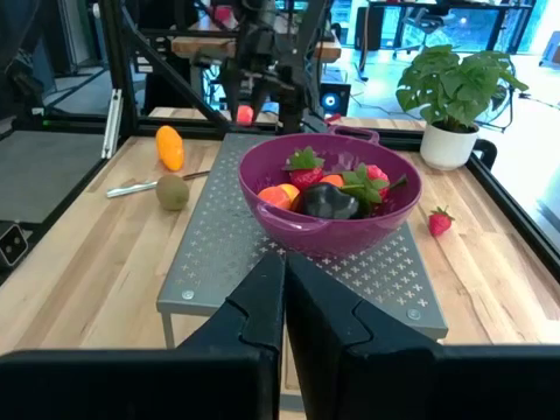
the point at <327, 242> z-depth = 27.2 cm
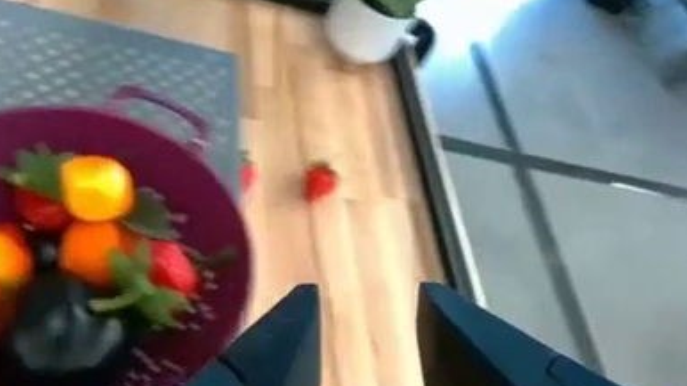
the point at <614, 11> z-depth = 358.4 cm
